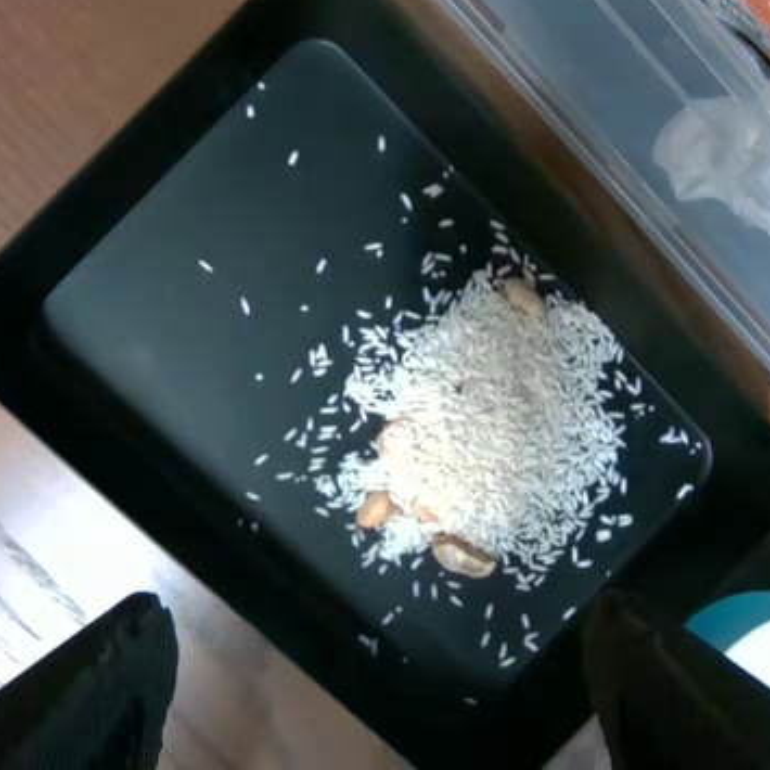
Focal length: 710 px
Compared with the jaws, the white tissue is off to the right.
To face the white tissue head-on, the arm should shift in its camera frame up.
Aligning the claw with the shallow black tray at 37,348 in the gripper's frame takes 0.129 meters to the left and 0.036 meters down.
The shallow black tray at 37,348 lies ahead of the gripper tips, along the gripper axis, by 0.178 meters.
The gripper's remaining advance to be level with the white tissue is 0.174 meters.
